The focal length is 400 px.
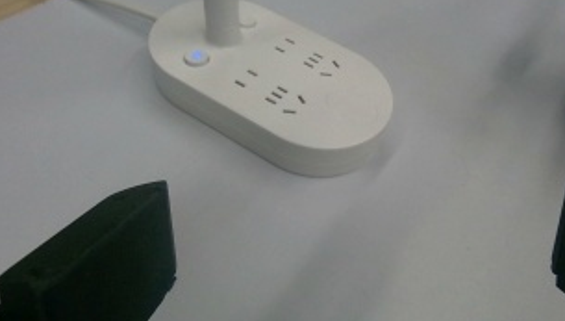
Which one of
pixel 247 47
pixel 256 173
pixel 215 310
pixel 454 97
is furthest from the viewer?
pixel 454 97

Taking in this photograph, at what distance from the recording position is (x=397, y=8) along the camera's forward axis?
14.94 inches

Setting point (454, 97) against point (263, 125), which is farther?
point (454, 97)

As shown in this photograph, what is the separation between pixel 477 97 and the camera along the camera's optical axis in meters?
0.314

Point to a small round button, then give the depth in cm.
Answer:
[197,58], 27.1 cm

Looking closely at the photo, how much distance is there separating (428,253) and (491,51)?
0.730ft

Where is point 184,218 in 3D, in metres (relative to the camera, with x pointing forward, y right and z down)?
(0.239, -0.056, 0.033)

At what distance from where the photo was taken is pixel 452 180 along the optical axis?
264 millimetres

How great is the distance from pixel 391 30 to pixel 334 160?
0.581 feet

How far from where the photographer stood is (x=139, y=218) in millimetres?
78

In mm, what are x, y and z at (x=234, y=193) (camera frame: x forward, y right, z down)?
(250, -29, 20)

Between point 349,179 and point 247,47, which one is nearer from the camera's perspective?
point 349,179

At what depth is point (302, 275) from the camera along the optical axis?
0.727 ft

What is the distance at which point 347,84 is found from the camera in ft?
0.882

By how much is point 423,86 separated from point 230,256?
20.4 cm

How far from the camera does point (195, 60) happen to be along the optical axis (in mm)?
270

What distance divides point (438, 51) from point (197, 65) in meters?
0.210

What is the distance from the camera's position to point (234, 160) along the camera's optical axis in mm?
265
